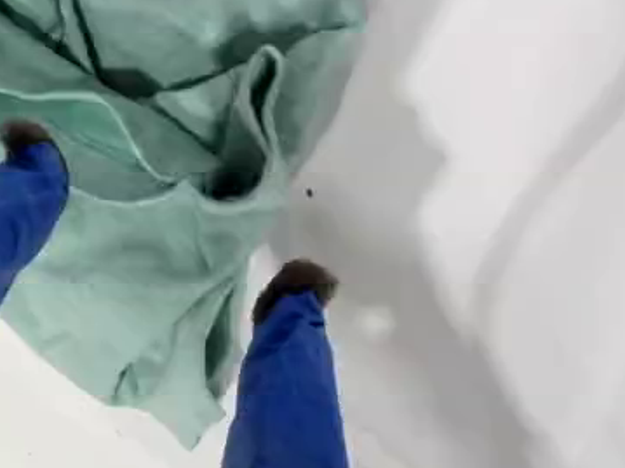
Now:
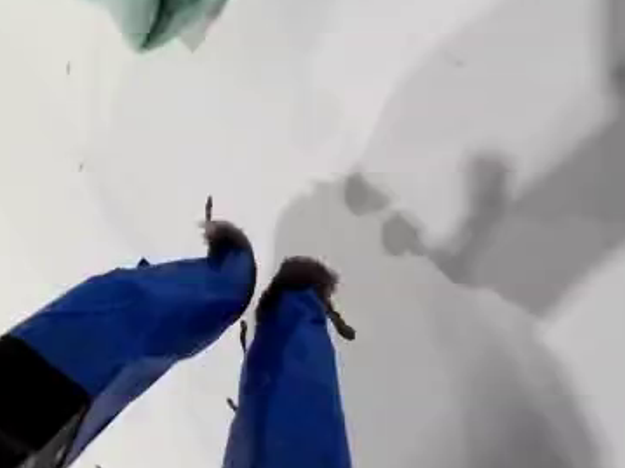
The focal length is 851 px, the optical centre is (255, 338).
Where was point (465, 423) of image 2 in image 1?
out of view
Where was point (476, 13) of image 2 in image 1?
[362, 358]
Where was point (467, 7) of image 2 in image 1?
[357, 356]
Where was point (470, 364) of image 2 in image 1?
out of view
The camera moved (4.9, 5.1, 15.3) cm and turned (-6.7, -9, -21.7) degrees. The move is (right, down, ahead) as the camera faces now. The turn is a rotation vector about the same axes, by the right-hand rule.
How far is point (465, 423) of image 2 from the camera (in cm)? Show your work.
In image 1: out of view, so can't triangulate
Estimated depth: about 15.9 cm
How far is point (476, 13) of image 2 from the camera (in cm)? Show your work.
In image 1: (362, 358)
Lens distortion: small
Without the rotation = (362, 358) rotated by (6.7, 9, 21.7) degrees = (502, 325)
Disparity in y = 325 - 13 = 312 px
Pixels from centre = 325 - 338 = -13 px
Depth = (focal length * move down - pixels from centre * move ahead) / disparity = (851 * 5.1 - (-13) * 15.3) / 312 = (4340.1 - (-198.9)) / 312 = 4539 / 312 = 14.5 cm
